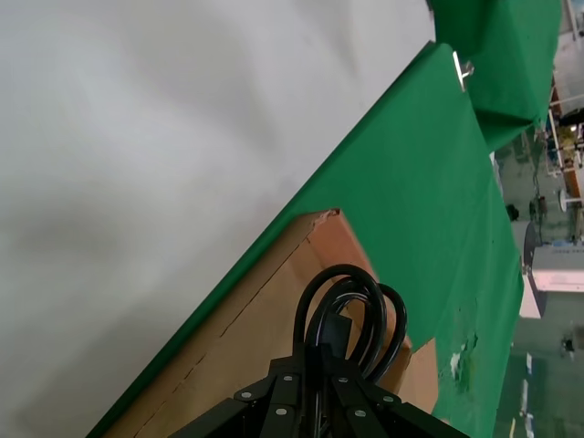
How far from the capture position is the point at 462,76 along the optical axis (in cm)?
68.5

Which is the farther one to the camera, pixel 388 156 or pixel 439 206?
pixel 439 206

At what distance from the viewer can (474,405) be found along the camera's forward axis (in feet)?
1.934

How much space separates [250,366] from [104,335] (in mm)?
117

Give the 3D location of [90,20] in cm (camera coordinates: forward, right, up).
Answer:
(21.6, -12.4, 12.3)

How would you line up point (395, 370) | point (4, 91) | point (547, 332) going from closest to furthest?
point (4, 91), point (395, 370), point (547, 332)

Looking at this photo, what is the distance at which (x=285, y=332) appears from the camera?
0.311m

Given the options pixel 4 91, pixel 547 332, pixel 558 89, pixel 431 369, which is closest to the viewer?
pixel 4 91

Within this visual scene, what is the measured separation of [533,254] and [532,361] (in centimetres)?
138.8

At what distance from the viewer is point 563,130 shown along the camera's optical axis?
15.587ft

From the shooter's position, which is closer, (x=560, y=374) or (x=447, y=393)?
(x=447, y=393)

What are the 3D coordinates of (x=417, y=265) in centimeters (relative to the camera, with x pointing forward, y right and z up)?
(49.4, 17.1, -6.2)

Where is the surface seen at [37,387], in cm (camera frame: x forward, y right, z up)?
(18.2, -13.2, -8.5)

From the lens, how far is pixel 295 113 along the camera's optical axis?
0.343 meters

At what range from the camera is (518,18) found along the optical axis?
1014 mm

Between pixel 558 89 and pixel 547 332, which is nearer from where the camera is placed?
pixel 547 332

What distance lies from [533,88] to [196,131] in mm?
1194

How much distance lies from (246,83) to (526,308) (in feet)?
10.387

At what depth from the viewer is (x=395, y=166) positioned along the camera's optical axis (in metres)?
0.473

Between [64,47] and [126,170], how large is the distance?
76 millimetres

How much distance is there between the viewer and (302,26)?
36.2 centimetres

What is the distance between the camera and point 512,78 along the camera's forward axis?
3.483 feet
